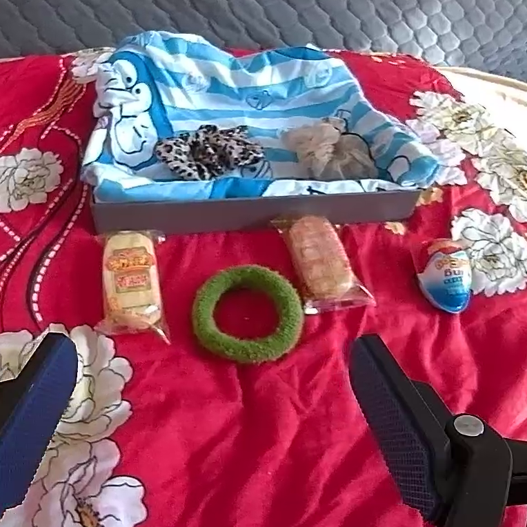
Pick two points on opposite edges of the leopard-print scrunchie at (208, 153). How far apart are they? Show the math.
True size ≈ 10.0 cm
Opposite edges: (158, 158), (260, 145)
Apparent size = √((260 − 158)² + (158 − 145)²) = 103 px
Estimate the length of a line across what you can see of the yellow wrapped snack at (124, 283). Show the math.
True size ≈ 4.2 cm
Opposite edges: (102, 282), (159, 286)
Apparent size = √((159 − 102)² + (286 − 282)²) = 57 px
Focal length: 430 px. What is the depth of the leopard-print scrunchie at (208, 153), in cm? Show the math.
Distance = focal length × true size / apparent size = 430 × 10.0 / 103 = 41.7 cm
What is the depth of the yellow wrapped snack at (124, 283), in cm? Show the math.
Distance = focal length × true size / apparent size = 430 × 4.2 / 57 = 31.7 cm
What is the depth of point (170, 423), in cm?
24.4
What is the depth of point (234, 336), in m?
0.30
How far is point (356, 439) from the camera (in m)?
0.23
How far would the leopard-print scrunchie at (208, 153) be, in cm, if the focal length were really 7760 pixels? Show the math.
Distance = focal length × true size / apparent size = 7760 × 10.0 / 103 = 753.4 cm
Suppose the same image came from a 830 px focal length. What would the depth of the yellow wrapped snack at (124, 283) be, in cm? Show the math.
Distance = focal length × true size / apparent size = 830 × 4.2 / 57 = 61.2 cm
